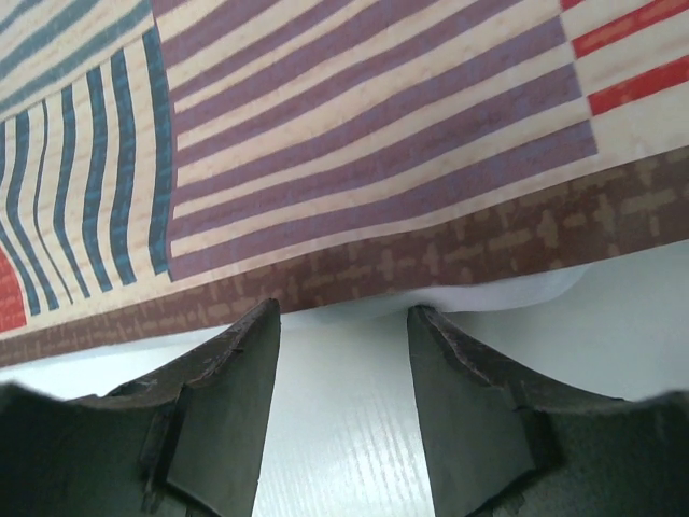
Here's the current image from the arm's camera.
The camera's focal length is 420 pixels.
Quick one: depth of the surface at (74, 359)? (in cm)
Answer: 24.1 centimeters.
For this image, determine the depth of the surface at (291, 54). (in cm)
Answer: 17.3 centimeters.
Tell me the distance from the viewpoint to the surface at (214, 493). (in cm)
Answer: 7.5 centimeters.
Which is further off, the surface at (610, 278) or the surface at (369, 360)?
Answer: The surface at (369, 360).
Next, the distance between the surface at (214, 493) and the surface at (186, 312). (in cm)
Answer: 13.6 centimeters.
